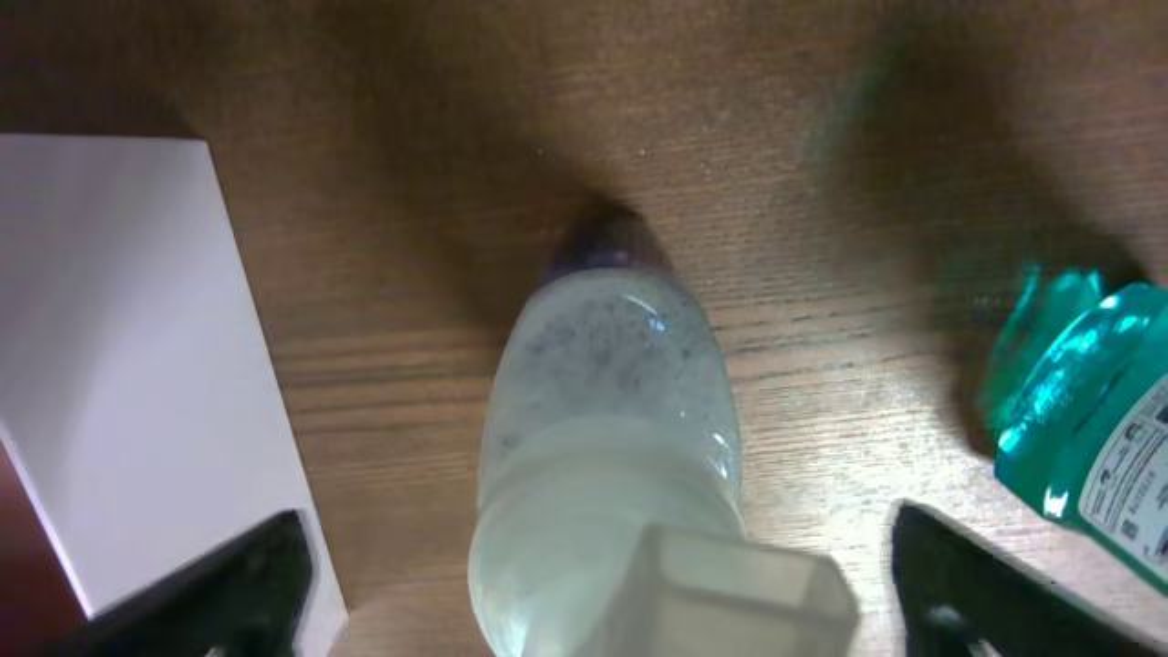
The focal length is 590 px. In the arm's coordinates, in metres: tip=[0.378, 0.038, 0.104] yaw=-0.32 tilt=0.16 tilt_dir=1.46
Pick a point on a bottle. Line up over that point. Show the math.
Bottle: pixel (1077, 382)
Spot straight below the gripper: (577, 544)
Error right in the image ≈ 0.149 m
Error up in the image ≈ -0.005 m, ignoring height (the point only appears above the landing spot because of the viewpoint)
Image right, in the arm's axes = (cos(yaw), sin(yaw)) = (cos(-0.32), sin(-0.32)) = (0.949, -0.315)
Image up, in the arm's axes = (-sin(yaw), cos(yaw)) = (0.315, 0.949)
Move = error right · image right + error up · image up = 0.149 · (0.949, -0.315) + (-0.005) · (0.315, 0.949) = (0.140, -0.052) m
Goal = tip + move = (0.378, 0.038) + (0.140, -0.052) = (0.518, -0.014) m
Length of the move = √(0.140² + (-0.052)²) = 0.149 m
Lined up to begin with (within 0.02 m)? 0.149 ≥ 0.02, so no
